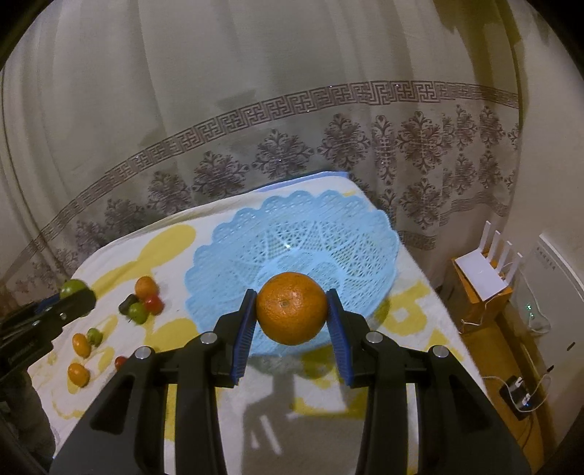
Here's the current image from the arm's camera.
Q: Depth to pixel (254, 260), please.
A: 0.280 m
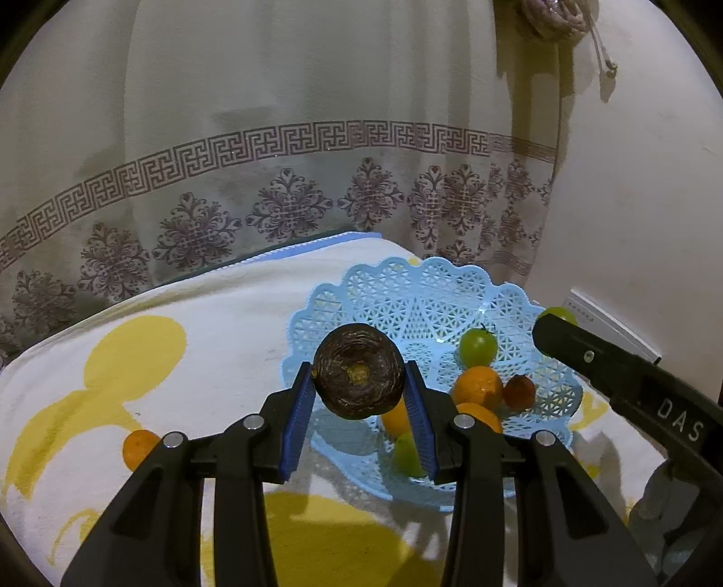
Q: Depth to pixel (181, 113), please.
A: 0.246 m
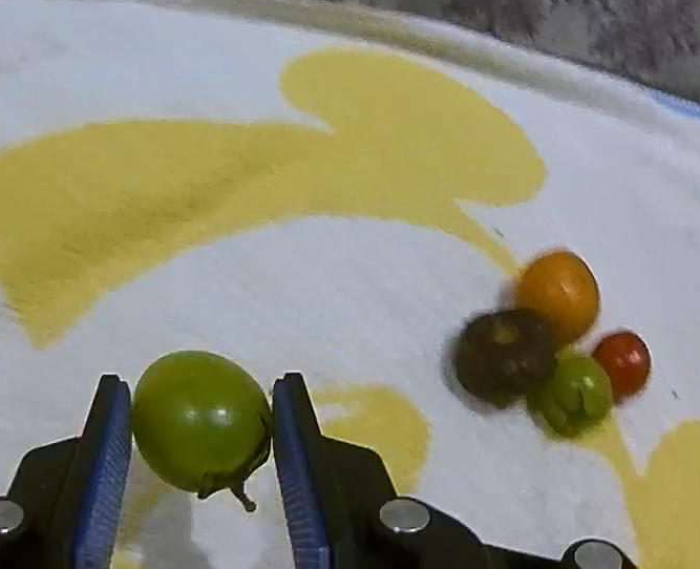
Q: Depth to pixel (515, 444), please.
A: 0.228 m
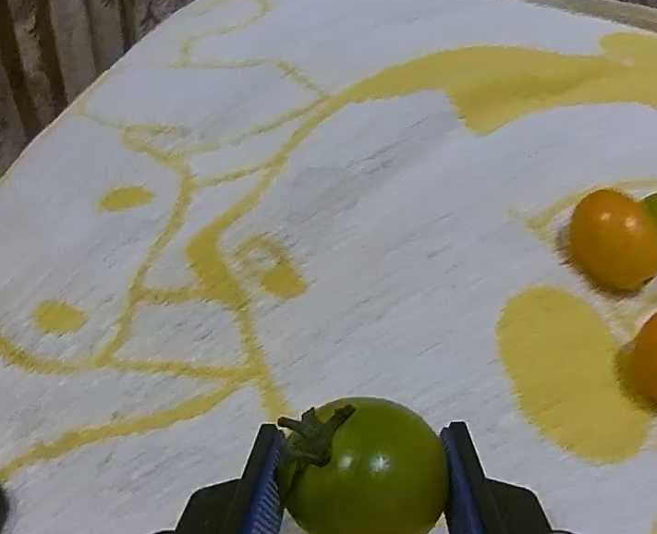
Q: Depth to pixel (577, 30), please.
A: 0.404 m
